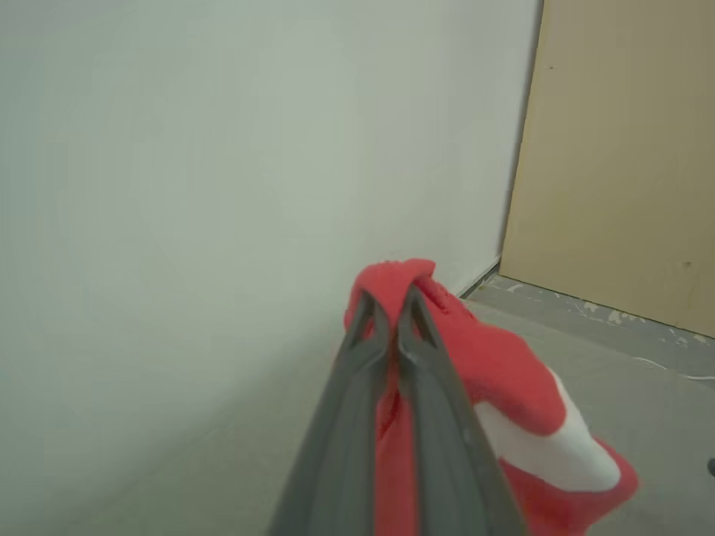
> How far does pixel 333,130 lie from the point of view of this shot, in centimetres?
61.4 cm
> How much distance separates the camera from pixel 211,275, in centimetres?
49.3 cm
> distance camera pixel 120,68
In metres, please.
0.372 m
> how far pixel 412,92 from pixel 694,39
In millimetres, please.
724 mm
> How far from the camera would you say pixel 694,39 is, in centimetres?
80.6 cm
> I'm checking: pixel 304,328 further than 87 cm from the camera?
No
